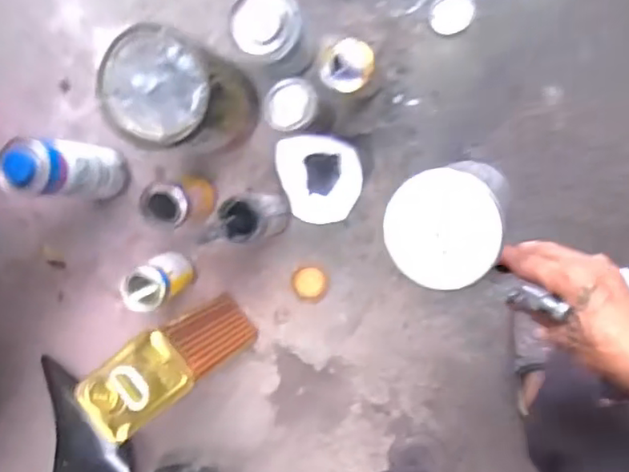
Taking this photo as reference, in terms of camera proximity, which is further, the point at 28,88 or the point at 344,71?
the point at 28,88

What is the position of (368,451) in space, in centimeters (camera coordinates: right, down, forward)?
(9.9, 38.7, 105.0)

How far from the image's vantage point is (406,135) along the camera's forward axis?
3.188 ft

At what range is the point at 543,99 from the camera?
930 millimetres

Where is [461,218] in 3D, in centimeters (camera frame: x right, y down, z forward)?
(9.5, -1.1, 37.5)

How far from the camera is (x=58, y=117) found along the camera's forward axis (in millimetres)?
1103

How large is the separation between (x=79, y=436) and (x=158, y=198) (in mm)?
448

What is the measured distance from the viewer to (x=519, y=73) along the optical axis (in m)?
0.931

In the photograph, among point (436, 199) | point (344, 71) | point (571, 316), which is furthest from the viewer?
point (344, 71)

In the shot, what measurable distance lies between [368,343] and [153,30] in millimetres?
582

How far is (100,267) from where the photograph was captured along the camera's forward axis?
1.147 meters

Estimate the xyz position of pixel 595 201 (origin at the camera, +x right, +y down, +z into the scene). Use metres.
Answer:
(0.467, -0.058, 0.940)

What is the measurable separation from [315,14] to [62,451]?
2.830 ft

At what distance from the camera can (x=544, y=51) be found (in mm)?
916

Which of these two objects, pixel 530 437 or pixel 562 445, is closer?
pixel 562 445

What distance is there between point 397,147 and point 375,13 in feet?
0.708

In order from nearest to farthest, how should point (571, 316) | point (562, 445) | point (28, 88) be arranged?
point (571, 316)
point (562, 445)
point (28, 88)

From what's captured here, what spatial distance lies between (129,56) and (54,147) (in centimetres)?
18.8

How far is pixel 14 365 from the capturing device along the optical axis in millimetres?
1185

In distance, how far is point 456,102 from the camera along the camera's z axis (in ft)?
3.127

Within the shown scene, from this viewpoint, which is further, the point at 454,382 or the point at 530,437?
the point at 454,382

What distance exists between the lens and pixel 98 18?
108.7cm

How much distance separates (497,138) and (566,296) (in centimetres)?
56.9
